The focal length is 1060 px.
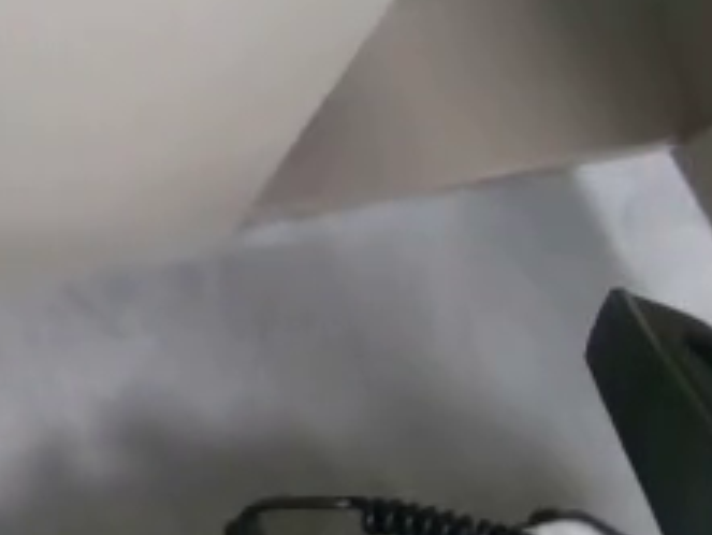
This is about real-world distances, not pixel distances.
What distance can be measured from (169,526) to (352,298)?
251 millimetres

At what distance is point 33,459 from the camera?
0.767m

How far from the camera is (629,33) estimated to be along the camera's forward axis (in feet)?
2.941

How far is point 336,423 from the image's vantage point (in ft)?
2.845

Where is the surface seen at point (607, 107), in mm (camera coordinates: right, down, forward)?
(188, -120, 883)

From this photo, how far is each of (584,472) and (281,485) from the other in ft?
0.883

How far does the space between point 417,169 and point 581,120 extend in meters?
0.146

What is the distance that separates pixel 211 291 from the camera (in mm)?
862

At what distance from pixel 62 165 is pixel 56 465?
328 mm

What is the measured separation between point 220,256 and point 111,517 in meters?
0.236

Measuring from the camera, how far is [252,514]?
0.609 m

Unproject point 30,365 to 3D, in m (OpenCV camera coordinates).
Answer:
(-0.252, 0.076, 0.786)

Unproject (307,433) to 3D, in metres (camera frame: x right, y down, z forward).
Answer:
(-0.040, 0.136, 0.856)

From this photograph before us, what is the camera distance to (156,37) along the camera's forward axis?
43.4cm

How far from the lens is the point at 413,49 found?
829 mm

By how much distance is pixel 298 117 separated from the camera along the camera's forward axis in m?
0.575

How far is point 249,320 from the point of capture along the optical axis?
86.7cm

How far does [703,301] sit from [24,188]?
27.01 inches
